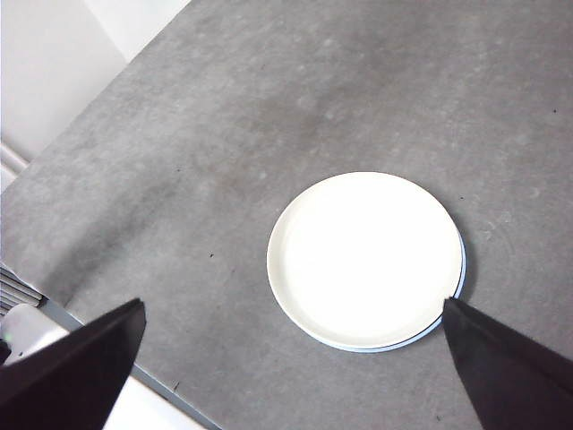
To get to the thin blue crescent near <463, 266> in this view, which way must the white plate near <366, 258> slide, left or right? Right.
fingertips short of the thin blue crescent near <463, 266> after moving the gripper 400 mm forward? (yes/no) No.
